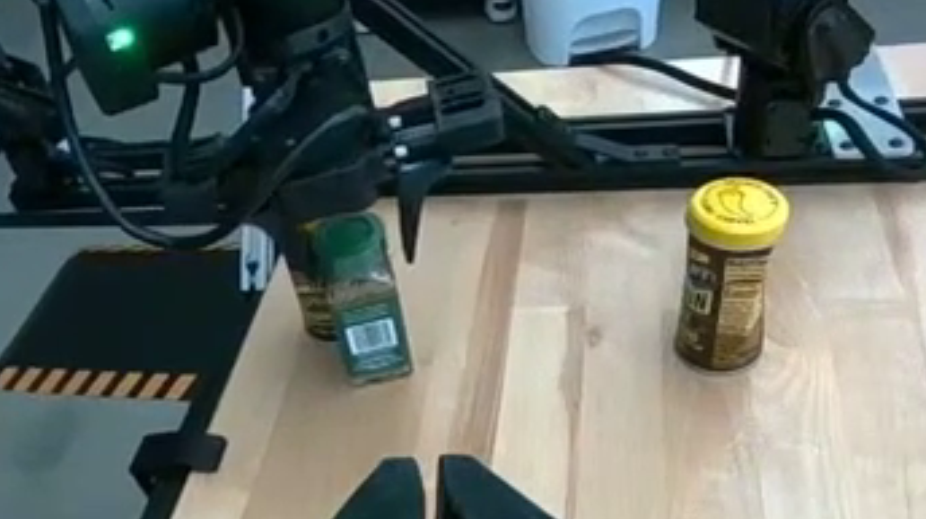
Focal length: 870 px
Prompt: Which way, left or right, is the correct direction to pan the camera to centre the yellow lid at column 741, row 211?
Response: right

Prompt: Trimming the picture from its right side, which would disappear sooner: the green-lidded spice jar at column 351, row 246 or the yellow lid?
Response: the yellow lid

